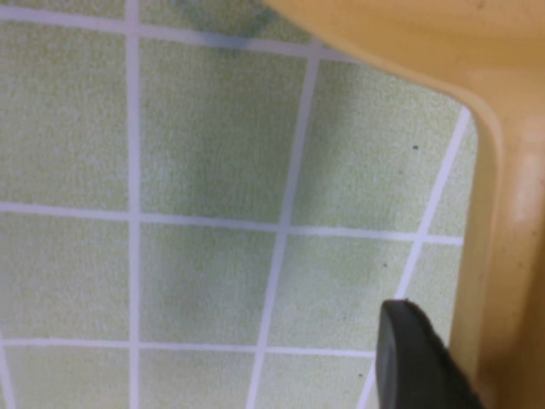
Taking 7 inches as the threshold, is the spot at (508, 322) beyond it from the camera? Answer yes or no.
no
